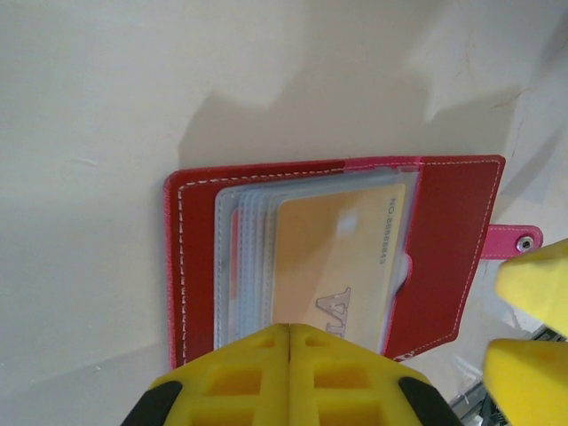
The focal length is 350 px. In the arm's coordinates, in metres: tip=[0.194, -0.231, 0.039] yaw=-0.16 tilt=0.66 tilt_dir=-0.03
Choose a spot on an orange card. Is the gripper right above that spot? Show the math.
Orange card: at (338, 257)
Going straight down, the gripper lands at: (269, 323)
Error right in the image ≈ 0.026 m
Error up in the image ≈ 0.012 m
Image right, in the arm's axes = (cos(yaw), sin(yaw)) = (cos(-0.16), sin(-0.16)) = (0.987, -0.159)
Image up, in the arm's axes = (-sin(yaw), cos(yaw)) = (0.159, 0.987)
Move = error right × image right + error up × image up = 0.026 × (0.987, -0.159) + 0.012 × (0.159, 0.987) = (0.028, 0.008) m
Target = tip + move = (0.194, -0.231) + (0.028, 0.008) = (0.222, -0.223) m
Length of the move = √(0.028² + 0.008²) = 0.029 m
Lined up (within 0.02 m)? 0.029 ≥ 0.02, so no
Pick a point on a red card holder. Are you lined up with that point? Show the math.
Red card holder: at (444, 257)
Going straight down, the gripper lands at: (269, 323)
Error right in the image ≈ 0.101 m
Error up in the image ≈ -0.014 m, after correcting for the viewing angle (in raw pixels, the point is above the landing spot)
Image right, in the arm's axes = (cos(yaw), sin(yaw)) = (cos(-0.16), sin(-0.16)) = (0.987, -0.159)
Image up, in the arm's axes = (-sin(yaw), cos(yaw)) = (0.159, 0.987)
Move = error right × image right + error up × image up = 0.101 × (0.987, -0.159) + (-0.014) × (0.159, 0.987) = (0.097, -0.030) m
Target = tip + move = (0.194, -0.231) + (0.097, -0.030) = (0.291, -0.261) m
Length of the move = √(0.097² + (-0.030)²) = 0.102 m
Lined up (within 0.02 m)? 0.102 ≥ 0.02, so no
